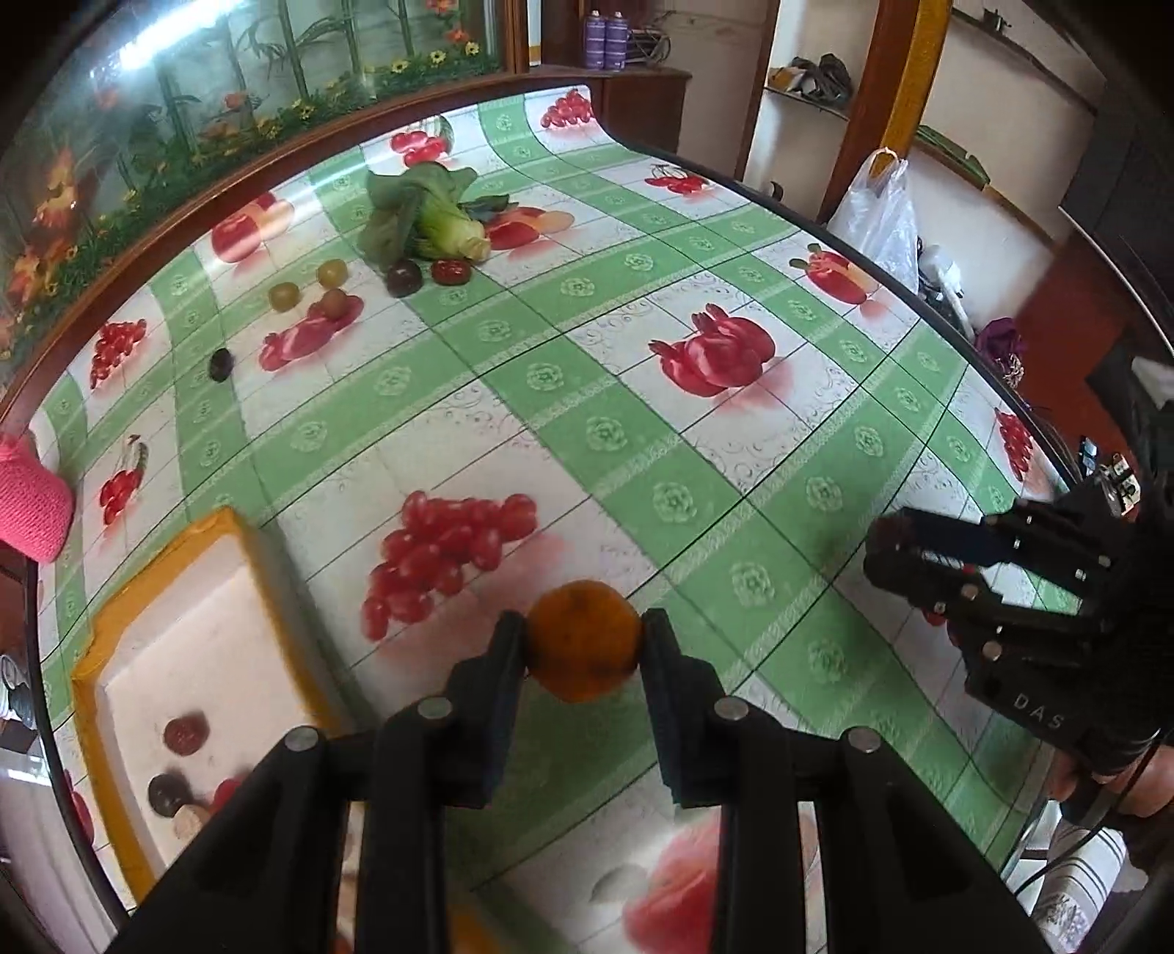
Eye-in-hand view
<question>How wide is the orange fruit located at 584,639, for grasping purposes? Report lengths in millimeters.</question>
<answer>27 mm</answer>
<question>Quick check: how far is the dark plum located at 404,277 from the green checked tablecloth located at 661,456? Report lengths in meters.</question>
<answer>0.213 m</answer>
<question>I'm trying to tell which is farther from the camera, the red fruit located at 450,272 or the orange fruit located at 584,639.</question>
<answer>The red fruit</answer>
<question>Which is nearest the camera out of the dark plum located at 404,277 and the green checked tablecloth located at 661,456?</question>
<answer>The green checked tablecloth</answer>
